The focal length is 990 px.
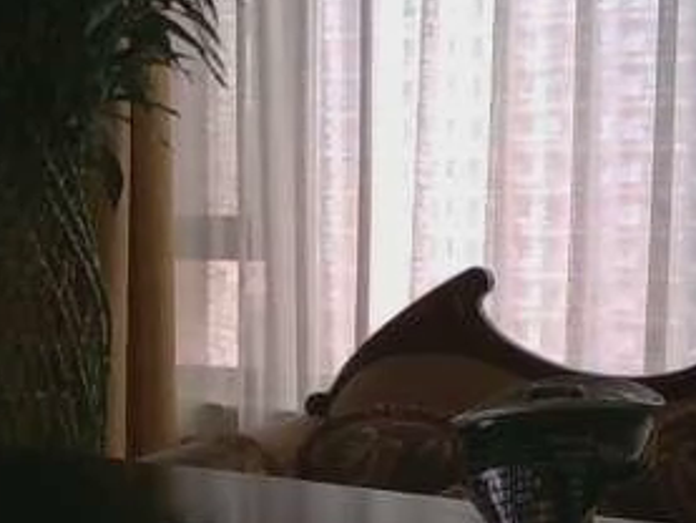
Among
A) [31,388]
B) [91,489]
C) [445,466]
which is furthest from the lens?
[31,388]

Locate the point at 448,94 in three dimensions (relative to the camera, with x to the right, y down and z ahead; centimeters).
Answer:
(25.3, -41.3, 247.3)

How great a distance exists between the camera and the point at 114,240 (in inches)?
107.04

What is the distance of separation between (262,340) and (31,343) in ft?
2.475

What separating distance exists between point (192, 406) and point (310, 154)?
2.639 feet

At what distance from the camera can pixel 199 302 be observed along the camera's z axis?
2.887 m

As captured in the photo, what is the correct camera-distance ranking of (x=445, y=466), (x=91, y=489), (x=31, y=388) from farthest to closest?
1. (x=31, y=388)
2. (x=445, y=466)
3. (x=91, y=489)

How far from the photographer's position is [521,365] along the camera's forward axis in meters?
1.758

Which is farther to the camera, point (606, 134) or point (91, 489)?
point (606, 134)

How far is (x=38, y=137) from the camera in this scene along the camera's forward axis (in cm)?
211.6

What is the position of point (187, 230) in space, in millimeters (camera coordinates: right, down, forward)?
(-442, -84, 2905)

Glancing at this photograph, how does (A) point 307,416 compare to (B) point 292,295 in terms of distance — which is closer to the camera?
(A) point 307,416

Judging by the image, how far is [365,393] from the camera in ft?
6.064

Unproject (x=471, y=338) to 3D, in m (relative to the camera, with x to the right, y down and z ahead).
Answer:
(0.229, 0.141, 1.815)

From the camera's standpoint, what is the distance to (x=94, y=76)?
213.1cm

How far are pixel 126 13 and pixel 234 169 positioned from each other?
715 millimetres

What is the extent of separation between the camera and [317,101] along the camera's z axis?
2655mm

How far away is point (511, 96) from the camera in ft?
7.855

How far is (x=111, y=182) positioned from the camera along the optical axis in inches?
90.53

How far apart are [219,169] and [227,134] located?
9.9 centimetres

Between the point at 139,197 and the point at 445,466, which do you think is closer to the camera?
the point at 445,466

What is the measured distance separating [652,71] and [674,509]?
119.9 centimetres

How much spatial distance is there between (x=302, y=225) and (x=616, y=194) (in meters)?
0.842
